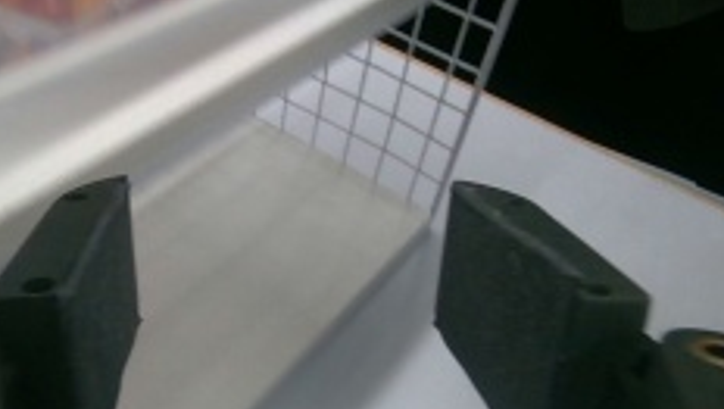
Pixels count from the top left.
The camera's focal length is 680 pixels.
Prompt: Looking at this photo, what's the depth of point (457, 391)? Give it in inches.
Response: 14.2 inches

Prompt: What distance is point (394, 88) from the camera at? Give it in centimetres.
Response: 54.8 centimetres

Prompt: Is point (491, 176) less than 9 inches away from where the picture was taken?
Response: no

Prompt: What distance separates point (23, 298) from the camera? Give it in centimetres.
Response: 7.1 centimetres

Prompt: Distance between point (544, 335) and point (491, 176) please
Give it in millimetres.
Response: 424 millimetres

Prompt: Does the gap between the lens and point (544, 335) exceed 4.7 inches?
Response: no

